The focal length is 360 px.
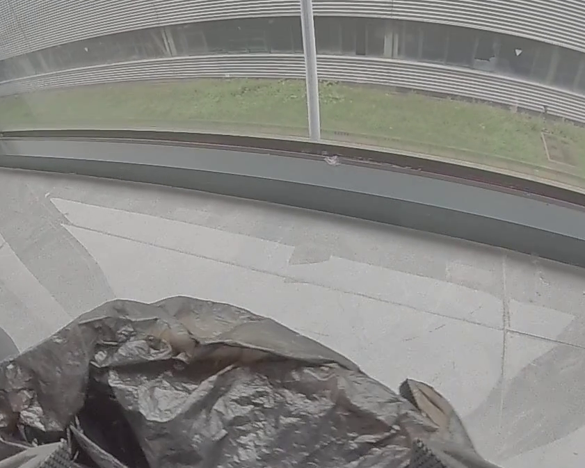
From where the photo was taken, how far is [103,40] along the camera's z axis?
505 millimetres

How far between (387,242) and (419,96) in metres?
0.19

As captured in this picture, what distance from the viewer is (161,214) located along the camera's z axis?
545mm

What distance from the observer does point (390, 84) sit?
0.45m

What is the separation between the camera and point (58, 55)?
0.54 metres

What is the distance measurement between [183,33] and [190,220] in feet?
0.90

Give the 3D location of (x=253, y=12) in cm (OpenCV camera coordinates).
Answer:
(-4.1, -28.3, 42.7)

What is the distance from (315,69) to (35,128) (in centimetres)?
67.3

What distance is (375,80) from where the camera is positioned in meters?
0.45

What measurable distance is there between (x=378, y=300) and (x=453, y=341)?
0.313ft

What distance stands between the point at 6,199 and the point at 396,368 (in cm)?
80.0

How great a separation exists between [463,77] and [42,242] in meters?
0.67

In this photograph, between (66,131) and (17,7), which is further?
(66,131)

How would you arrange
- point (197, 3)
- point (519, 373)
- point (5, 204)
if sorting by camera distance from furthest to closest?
point (5, 204)
point (197, 3)
point (519, 373)

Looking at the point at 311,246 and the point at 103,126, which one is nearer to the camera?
the point at 311,246

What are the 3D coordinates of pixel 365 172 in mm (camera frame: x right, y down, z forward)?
(102, -85, 507)

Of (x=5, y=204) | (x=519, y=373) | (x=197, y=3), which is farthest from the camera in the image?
(x=5, y=204)

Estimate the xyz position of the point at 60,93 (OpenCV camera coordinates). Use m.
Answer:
(-0.451, -0.292, 0.611)

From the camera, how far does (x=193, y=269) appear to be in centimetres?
46.6

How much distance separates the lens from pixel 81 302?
44.5 cm

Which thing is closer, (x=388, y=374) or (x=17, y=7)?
(x=388, y=374)

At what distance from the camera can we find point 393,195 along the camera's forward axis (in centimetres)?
47.2

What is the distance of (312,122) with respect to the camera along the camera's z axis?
0.52 metres
